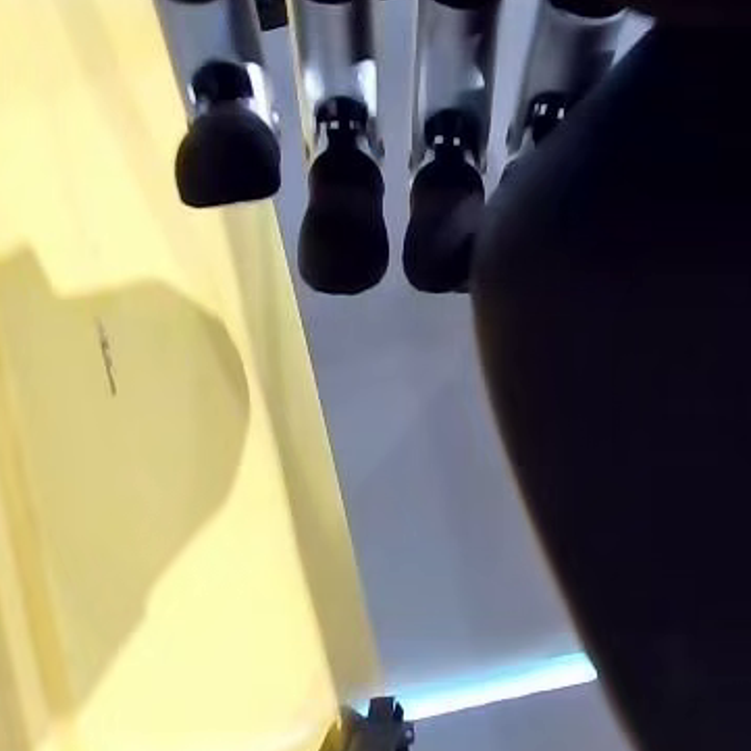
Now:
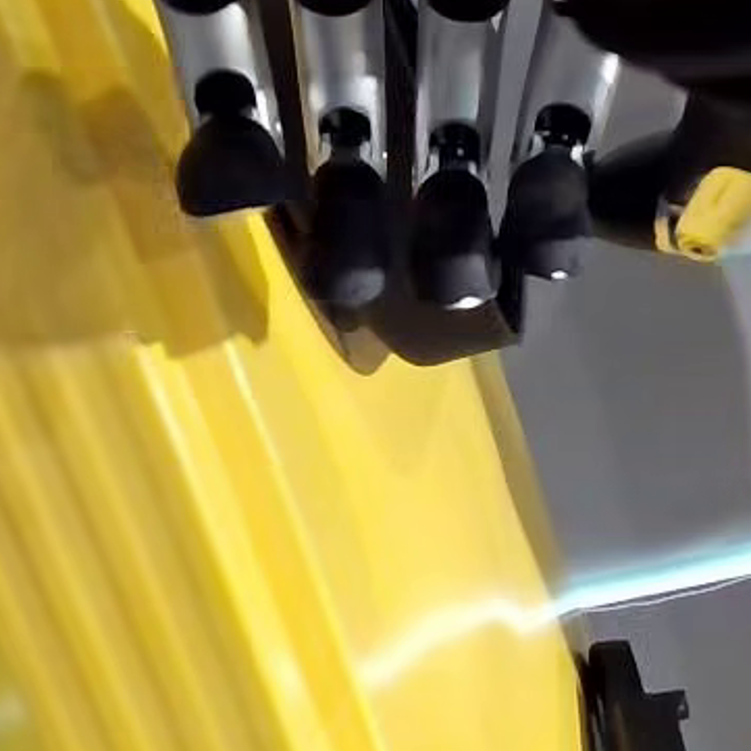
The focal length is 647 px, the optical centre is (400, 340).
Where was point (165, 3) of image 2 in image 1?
on the gripper
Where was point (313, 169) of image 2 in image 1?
on the gripper
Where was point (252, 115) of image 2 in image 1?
on the gripper
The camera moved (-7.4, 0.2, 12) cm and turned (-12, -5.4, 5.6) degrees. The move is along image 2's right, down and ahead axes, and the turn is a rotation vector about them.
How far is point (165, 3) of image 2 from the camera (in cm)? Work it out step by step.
Same point in image 1: it moves with the camera, so can't triangulate
Depth by eye: about 8.4 cm
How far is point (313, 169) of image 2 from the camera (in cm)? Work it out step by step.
Same point in image 1: it moves with the camera, so can't triangulate
Depth by eye: about 10.7 cm
